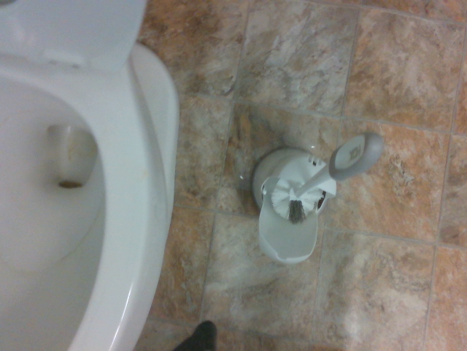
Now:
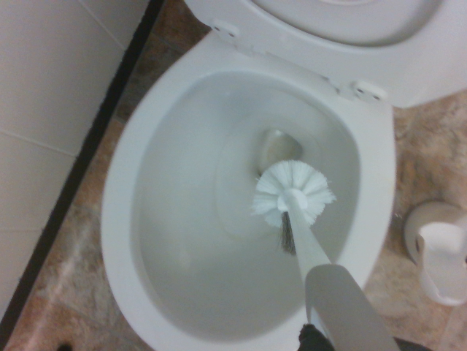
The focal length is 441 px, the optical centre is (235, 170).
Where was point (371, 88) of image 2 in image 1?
[59, 55]
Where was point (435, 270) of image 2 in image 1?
[276, 231]
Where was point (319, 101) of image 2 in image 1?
[36, 82]
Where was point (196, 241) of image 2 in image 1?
out of view
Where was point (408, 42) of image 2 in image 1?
out of view
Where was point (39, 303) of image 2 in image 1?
out of view
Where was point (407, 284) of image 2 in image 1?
hidden
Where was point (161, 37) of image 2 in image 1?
out of view
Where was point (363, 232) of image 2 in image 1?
[124, 235]
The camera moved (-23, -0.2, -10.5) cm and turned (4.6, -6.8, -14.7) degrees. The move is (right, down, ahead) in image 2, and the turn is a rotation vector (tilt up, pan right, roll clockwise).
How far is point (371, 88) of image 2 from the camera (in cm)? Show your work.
In image 1: (59, 55)
Lens distortion: small
Without the rotation = (59, 55) rotated by (-4.6, 6.8, 14.7) degrees = (148, 63)
Shift in x = 148 − 371 = -223 px
Pixels from centre = 148 − 235 = -87 px
Depth = (focal length × move right − pixels from centre × move ahead) ÷ shift = (441 × (-23) − (-87) × (-10.5)) ÷ (-223) = (-10143 − 913.5) ÷ (-223) = -11056.5 ÷ (-223) = 49.6 cm
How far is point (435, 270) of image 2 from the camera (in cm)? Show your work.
In image 1: (276, 231)
Lens distortion: small
Without the rotation = (276, 231) rotated by (-4.6, 6.8, 14.7) degrees = (308, 284)
Shift in x = 308 − 435 = -127 px
Pixels from centre = 308 − 235 = 73 px
Depth = (focal length × move right − pixels from centre × move ahead) ÷ shift = (441 × (-23) − 73 × (-10.5)) ÷ (-127) = (-10143 − (-766.5)) ÷ (-127) = -9376.5 ÷ (-127) = 73.8 cm
